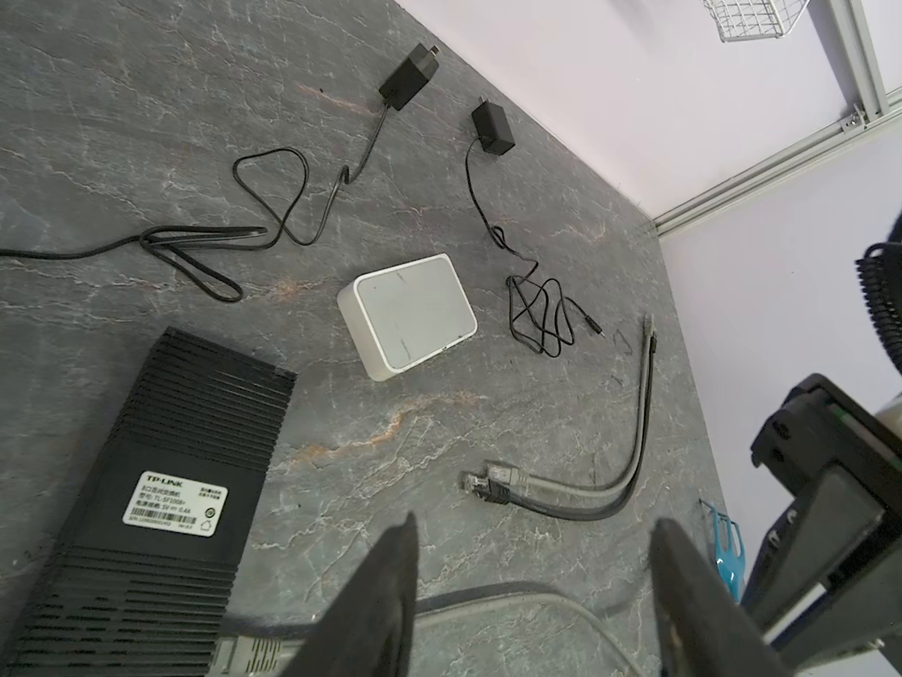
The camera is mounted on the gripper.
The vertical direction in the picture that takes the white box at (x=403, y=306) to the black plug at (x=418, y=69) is up.
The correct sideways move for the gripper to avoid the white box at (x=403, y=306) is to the right.
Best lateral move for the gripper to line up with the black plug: left.
